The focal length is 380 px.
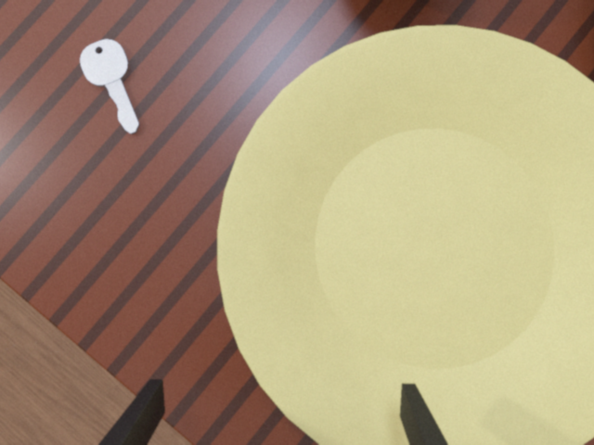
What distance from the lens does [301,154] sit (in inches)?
7.17

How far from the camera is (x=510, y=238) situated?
0.186m

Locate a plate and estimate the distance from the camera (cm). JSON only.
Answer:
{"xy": [446, 244], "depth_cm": 18.6}

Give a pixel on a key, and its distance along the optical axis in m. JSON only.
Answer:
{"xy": [110, 77], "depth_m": 0.194}

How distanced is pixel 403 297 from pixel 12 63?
23.3cm

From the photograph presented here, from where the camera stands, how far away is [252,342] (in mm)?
169

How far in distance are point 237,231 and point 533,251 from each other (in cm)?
14.5

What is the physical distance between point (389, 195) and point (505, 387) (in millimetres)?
105

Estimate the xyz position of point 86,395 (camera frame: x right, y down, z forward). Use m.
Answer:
(-0.554, 0.455, 1.002)

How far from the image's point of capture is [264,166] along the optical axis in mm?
177

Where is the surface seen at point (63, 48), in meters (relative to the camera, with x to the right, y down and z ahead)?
(-0.122, -0.091, 0.199)

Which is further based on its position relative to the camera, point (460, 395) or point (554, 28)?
point (554, 28)

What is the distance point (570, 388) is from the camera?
0.560 ft

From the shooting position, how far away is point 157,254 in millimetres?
191

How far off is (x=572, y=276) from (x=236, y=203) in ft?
0.543

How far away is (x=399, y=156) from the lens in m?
0.190

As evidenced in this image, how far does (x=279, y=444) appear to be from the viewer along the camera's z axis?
0.184 metres

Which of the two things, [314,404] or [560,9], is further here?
[560,9]
